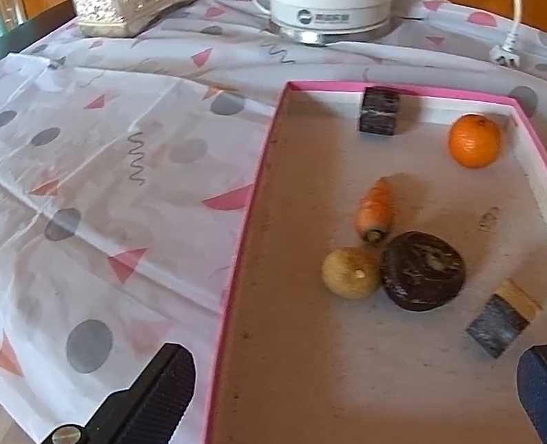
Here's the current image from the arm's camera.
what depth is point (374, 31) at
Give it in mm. Roughly 449 mm.
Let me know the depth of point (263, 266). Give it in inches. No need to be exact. About 9 in from the camera.
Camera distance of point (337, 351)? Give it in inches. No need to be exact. Close to 8 in.
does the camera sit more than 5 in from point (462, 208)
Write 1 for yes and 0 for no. 1
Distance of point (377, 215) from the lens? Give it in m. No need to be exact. Estimated at 0.23 m.
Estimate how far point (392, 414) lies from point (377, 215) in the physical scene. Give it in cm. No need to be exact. My estimate is 11 cm.
